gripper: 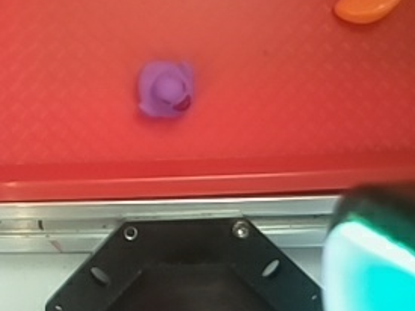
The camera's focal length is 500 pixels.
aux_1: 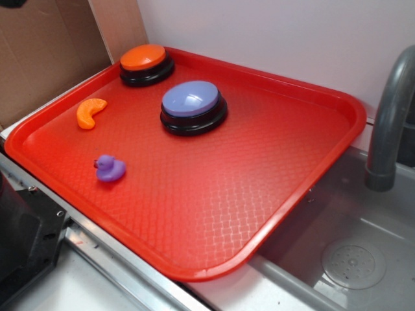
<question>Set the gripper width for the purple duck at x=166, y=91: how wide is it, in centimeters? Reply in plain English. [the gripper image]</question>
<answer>Measured across, the purple duck at x=166, y=91 comes to 3.1cm.</answer>
